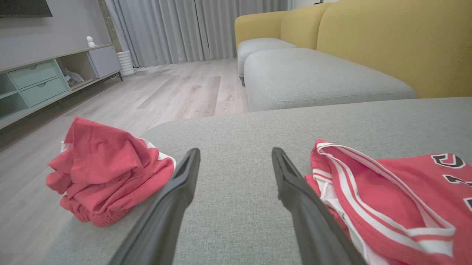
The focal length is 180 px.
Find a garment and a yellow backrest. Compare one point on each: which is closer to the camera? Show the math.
Garment: at (112, 168), depth ≈ 20.9 cm
Yellow backrest: at (405, 37), depth ≈ 68.4 cm
Depths: 20.9 < 68.4
Closer: garment
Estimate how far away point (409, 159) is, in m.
0.215
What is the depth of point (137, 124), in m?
1.339
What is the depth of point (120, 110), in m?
1.616
